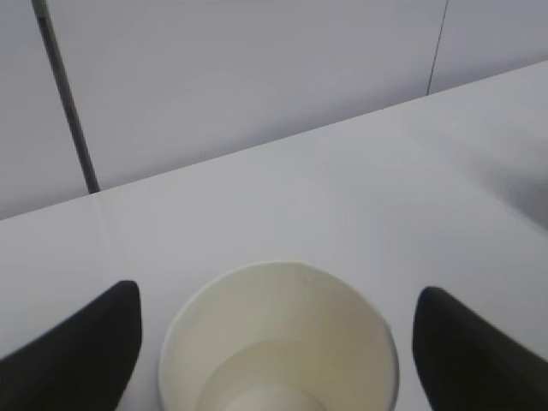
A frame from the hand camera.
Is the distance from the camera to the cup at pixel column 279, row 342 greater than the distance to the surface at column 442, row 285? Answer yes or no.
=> No.
